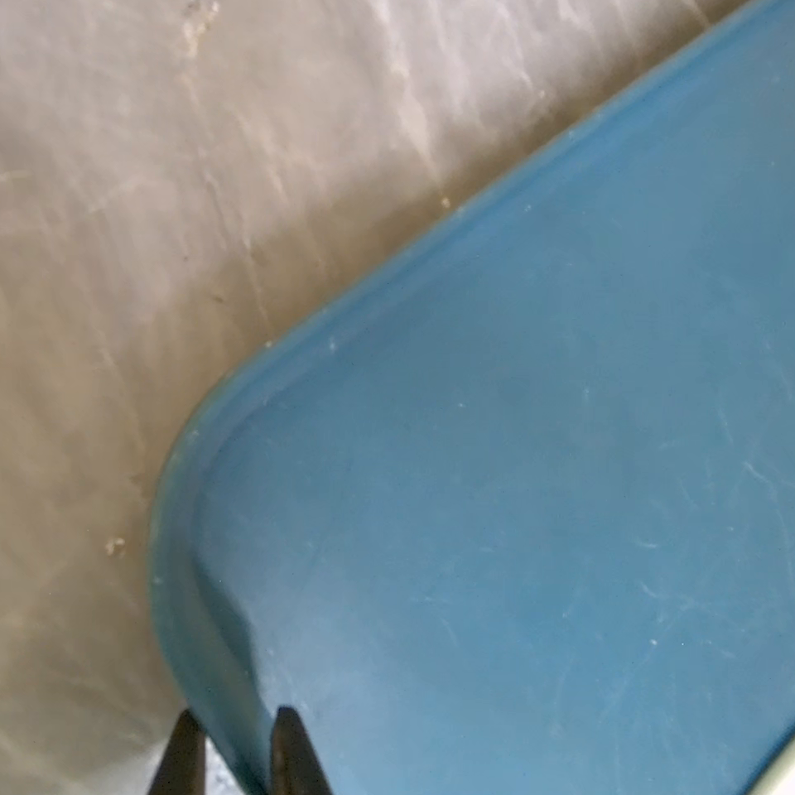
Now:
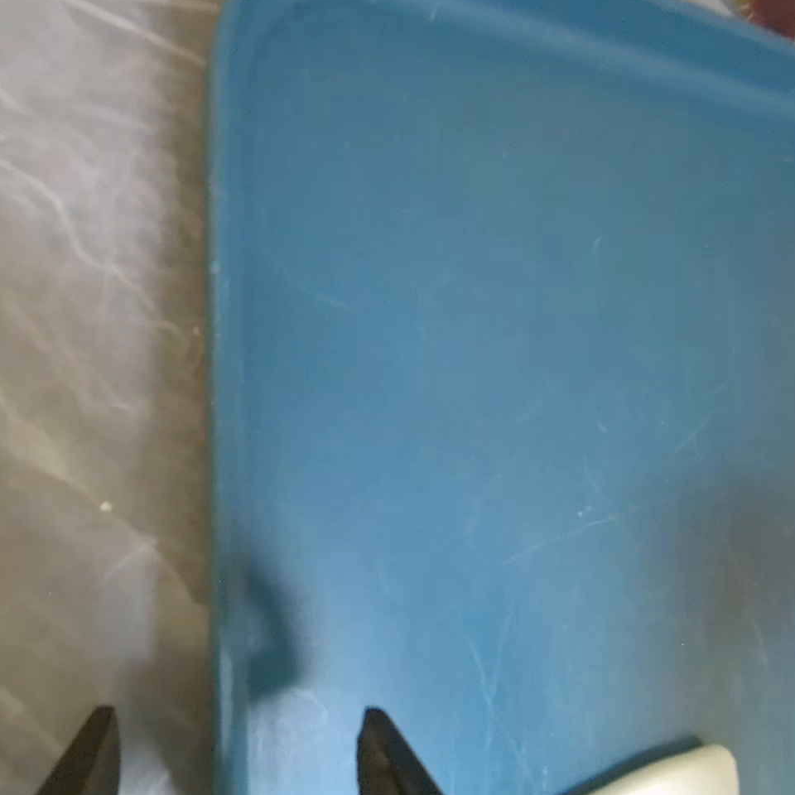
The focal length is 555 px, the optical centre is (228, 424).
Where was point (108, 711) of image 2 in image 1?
moved
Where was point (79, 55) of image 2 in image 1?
out of view
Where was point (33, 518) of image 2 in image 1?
[398, 181]
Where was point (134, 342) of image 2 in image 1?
[500, 78]
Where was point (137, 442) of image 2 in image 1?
[480, 161]
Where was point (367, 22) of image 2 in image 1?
out of view
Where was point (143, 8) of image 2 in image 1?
out of view
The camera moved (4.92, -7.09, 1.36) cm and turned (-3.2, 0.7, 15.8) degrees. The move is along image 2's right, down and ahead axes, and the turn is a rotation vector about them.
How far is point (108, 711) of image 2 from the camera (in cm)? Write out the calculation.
Same point in image 1: it moved, so can't triangulate
Estimated depth ≈ 9.1 cm
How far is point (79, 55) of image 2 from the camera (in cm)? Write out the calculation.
Same point in image 1: out of view, so can't triangulate
Estimated depth ≈ 8.9 cm
